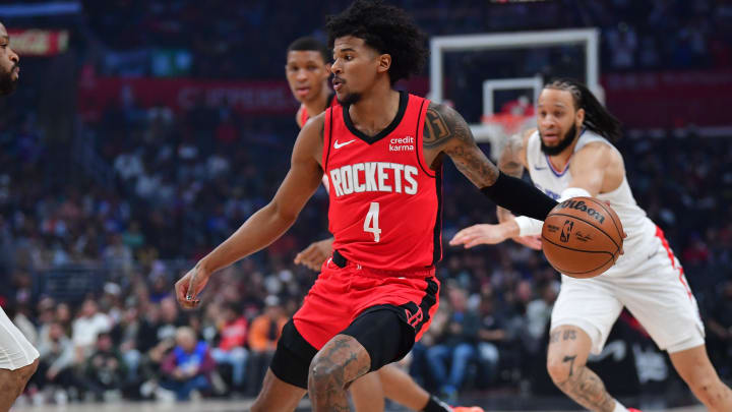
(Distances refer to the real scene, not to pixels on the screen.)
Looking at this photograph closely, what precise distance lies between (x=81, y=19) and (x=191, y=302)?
17.5 metres

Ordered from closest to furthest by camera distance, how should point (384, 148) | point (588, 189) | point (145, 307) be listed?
point (384, 148), point (588, 189), point (145, 307)

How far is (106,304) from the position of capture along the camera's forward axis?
41.9ft

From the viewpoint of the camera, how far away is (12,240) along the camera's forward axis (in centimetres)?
1562

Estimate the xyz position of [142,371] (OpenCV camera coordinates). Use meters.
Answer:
(-2.99, 2.22, 11.42)

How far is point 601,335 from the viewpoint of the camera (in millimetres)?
5008

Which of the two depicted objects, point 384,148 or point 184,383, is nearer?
point 384,148

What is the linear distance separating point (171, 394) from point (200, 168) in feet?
24.8

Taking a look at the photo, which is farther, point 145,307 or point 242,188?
point 242,188

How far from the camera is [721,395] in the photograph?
4738 mm

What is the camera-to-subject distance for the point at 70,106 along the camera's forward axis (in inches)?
764

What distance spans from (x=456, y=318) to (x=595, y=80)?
3.47m

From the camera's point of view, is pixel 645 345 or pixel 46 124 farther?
pixel 46 124

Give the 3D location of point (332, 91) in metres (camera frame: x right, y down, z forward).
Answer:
(-0.23, -0.81, 5.97)

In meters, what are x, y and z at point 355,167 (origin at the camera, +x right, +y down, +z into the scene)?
(-0.05, -0.17, 3.76)

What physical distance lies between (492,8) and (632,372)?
6.73m

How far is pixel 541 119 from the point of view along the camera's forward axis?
5.05 meters

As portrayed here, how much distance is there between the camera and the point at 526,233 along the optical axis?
453 cm

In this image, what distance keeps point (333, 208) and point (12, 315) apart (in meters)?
9.21

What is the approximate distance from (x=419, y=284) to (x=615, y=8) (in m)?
14.4

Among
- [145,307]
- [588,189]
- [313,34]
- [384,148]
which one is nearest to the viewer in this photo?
[384,148]

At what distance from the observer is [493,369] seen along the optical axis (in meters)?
10.5

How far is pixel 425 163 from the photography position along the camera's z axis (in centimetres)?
375
